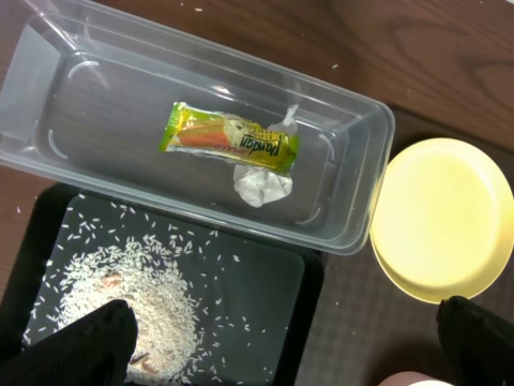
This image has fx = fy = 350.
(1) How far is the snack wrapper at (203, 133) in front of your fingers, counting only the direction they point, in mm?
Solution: About 260 millimetres.
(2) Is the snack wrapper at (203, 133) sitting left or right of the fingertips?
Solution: Left.
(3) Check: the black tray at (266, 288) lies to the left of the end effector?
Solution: Yes.
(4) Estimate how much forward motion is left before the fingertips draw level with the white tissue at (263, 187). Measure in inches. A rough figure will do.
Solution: About 9 inches.
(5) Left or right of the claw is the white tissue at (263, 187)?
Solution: Left.
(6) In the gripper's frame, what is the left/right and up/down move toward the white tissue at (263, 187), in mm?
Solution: Left by 19 millimetres and down by 73 millimetres.
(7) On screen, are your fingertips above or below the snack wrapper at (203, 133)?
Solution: Below.
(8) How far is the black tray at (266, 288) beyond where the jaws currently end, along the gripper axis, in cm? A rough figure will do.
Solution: About 22 centimetres.
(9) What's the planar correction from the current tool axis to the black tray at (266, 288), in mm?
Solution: Left by 19 millimetres and down by 185 millimetres.
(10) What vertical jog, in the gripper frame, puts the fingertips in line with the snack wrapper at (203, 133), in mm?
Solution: Down by 24 millimetres.
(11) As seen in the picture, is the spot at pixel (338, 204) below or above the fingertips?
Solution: Above.
